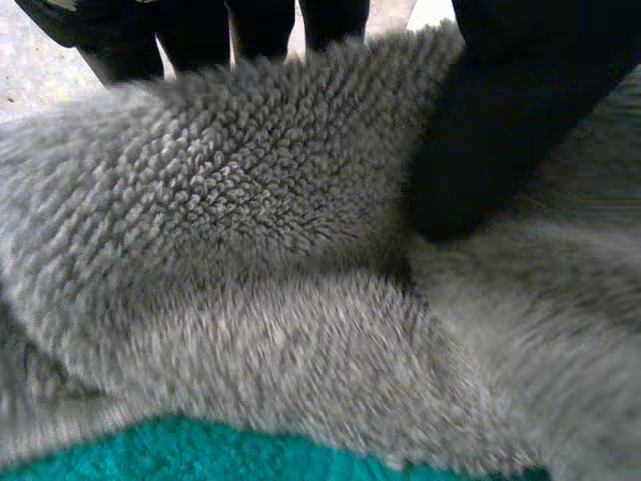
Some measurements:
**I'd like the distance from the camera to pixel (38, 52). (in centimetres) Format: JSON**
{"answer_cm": 41.4}

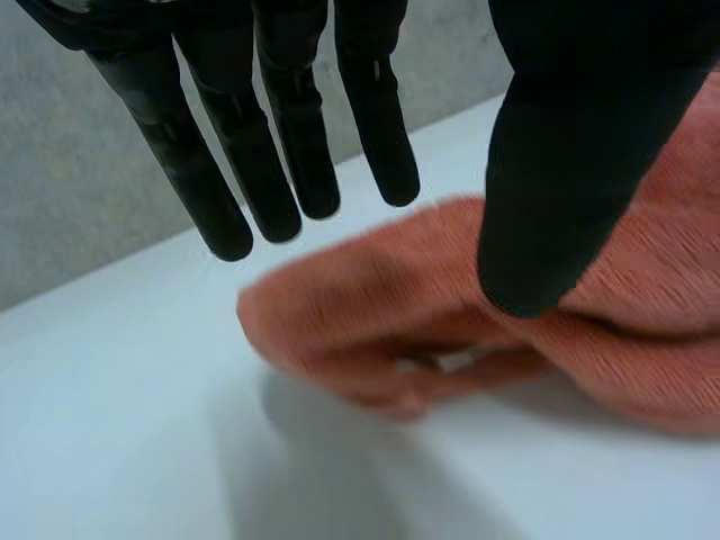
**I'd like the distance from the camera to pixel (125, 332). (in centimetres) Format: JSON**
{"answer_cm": 42.5}

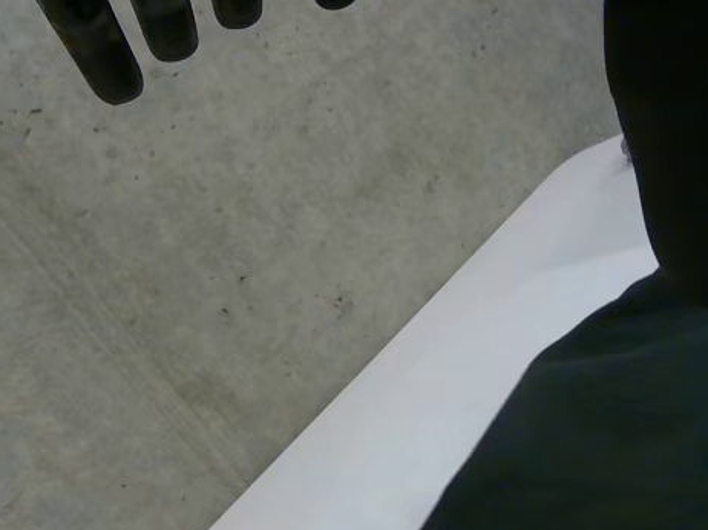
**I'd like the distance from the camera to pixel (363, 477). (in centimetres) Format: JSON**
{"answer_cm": 46.7}

